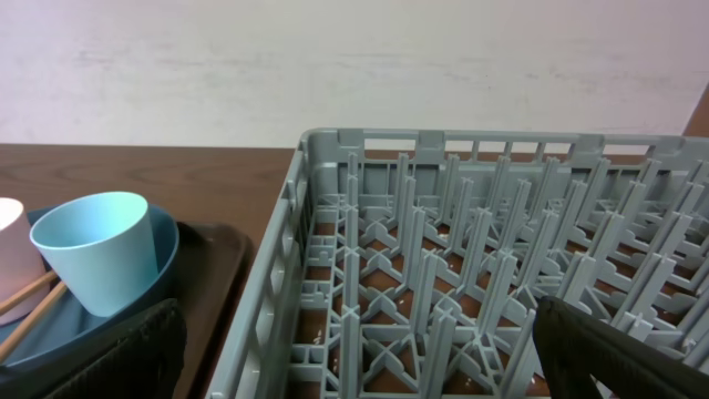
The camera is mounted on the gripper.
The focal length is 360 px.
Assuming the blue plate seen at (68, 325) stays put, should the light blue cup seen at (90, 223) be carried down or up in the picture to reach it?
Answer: down
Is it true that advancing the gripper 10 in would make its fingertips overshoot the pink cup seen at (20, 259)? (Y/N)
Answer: Y
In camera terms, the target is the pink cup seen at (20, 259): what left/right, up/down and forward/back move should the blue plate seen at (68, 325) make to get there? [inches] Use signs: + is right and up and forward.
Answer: [-1.1, +2.2, -0.5]
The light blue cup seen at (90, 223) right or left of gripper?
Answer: left
